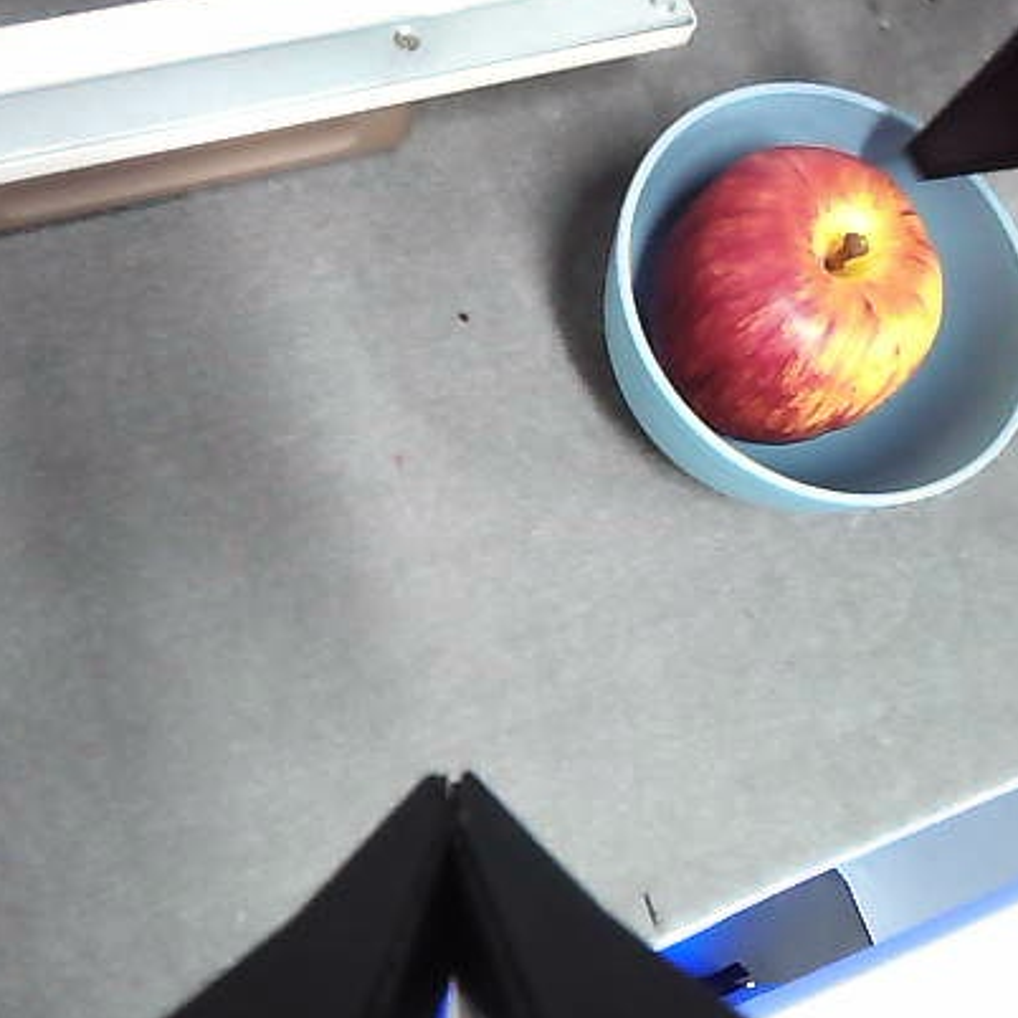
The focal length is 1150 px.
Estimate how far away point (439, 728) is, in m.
0.310
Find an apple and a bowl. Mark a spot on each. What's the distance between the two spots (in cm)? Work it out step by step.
Apple: at (798, 274), depth: about 29.0 cm
Bowl: at (950, 419), depth: about 32.2 cm
Difference in the image plane: about 6.1 cm
Depth difference = 32.2 - 29.0 = 3.2 cm
Distance = sqrt(difference in the image plane^2 + depth difference^2) = sqrt(6.1^2 + 3.2^2) = 6.9 cm
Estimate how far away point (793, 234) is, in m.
0.292
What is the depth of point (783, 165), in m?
0.300
